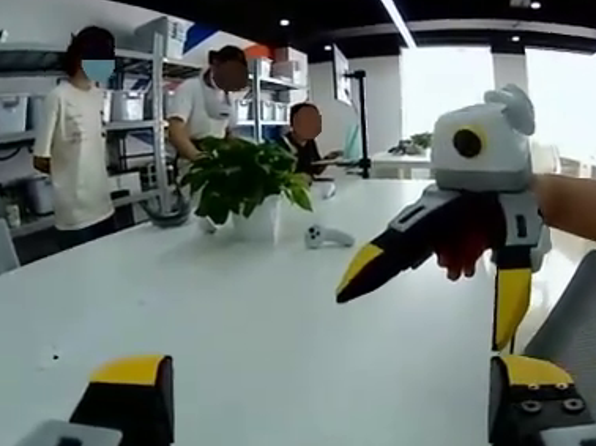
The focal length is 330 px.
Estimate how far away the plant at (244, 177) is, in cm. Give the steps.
Physical span ~ 21.0 cm
Edge pixels: (238, 138), (250, 215)
Span in pixels = sqrt((250 - 238)**2 + (215 - 138)**2) = 78 px
Depth = focal length * physical span / span in pixels = 330 * 21.0 / 78 = 88.8 cm
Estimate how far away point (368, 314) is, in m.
0.52
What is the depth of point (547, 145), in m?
4.58
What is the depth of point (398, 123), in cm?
553.4
